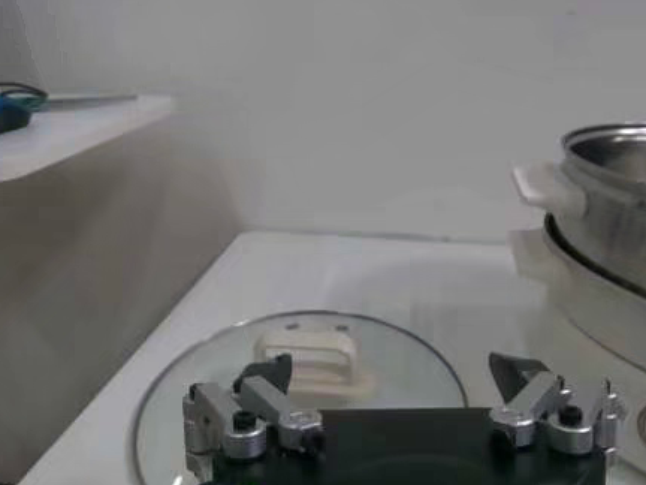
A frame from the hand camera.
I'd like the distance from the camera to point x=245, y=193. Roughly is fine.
about 78 cm
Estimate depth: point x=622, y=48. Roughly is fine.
about 60 cm
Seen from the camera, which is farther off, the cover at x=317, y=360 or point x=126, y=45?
point x=126, y=45
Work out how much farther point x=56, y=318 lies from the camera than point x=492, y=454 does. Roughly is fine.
about 80 cm
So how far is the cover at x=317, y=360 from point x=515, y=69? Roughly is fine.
about 47 cm
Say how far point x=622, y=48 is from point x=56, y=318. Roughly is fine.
about 102 cm
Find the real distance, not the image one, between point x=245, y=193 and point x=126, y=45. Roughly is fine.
about 26 cm
